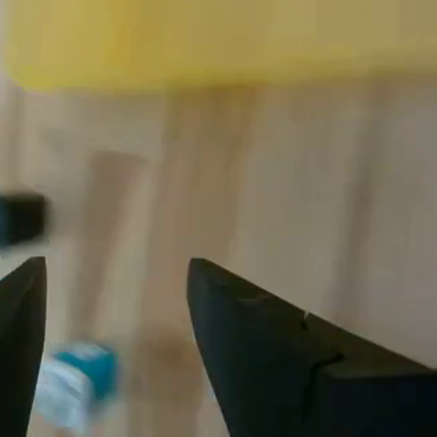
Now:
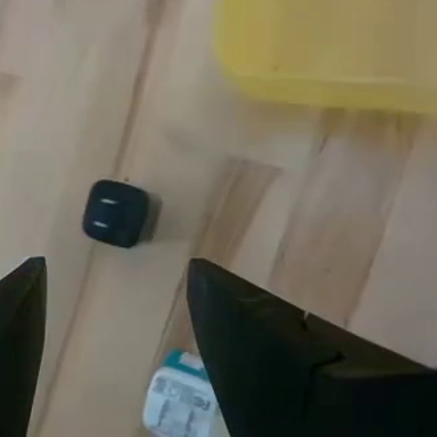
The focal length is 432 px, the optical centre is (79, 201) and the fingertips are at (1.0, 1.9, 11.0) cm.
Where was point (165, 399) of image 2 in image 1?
[48, 390]
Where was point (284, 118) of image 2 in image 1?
[138, 108]
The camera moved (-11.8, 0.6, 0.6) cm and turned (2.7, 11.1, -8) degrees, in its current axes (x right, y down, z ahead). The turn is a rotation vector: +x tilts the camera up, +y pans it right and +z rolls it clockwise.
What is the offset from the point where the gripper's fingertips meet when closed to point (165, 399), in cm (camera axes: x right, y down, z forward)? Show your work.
Match in image 1: (48, 390)
Lens distortion: small
Corrected for the turn = (48, 390) rotated by (-2.7, -11.1, 8) degrees = (-70, 410)
Disparity in x = -70 - 165 = -235 px
Pixels from centre = -70 - 79 = -149 px
Depth = (focal length * move right - pixels from centre * move ahead) / disparity = (432 * (-11.8) - (-149) * 0.6) / (-235) = (-5097.6 - (-89.4)) / (-235) = -5008.2 / (-235) = 21.3 cm
Right of the camera = (x - centre x) * depth / focal length = (165 - 79) * 21.3 / 432 = 4.2 cm
Down from the camera = (y - centre y) * depth / focal length = (399 - 201) * 21.3 / 432 = 9.8 cm
From the fingertips = (right, down, depth) - fingertips = (4.2, 9.8, 21.3) - (1.0, 1.9, 11.0) = (3.2, 7.9, 10.3) cm
If I closed now, would that point be between the fingertips? no
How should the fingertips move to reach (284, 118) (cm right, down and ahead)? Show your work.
Match in image 1: (138, 108)
Lens distortion: small
Corrected for the turn = (138, 108) rotated by (-2.7, -11.1, 8) degrees = (65, 133)
Disparity in x = 65 - 284 = -219 px
Pixels from centre = 65 - 79 = -14 px
Depth = (focal length * move right - pixels from centre * move ahead) / disparity = (432 * (-11.8) - (-14) * 0.6) / (-219) = (-5097.6 - (-8.4)) / (-219) = -5089.2 / (-219) = 23.2 cm
Right of the camera = (x - centre x) * depth / focal length = (284 - 79) * 23.2 / 432 = 11.0 cm
Down from the camera = (y - centre y) * depth / focal length = (118 - 201) * 23.2 / 432 = -4.5 cm
From the fingertips = (right, down, depth) - fingertips = (11.0, -4.5, 23.2) - (1.0, 1.9, 11.0) = (10.0, -6.4, 12.2) cm
If I closed now, would that point be between the fingertips? no
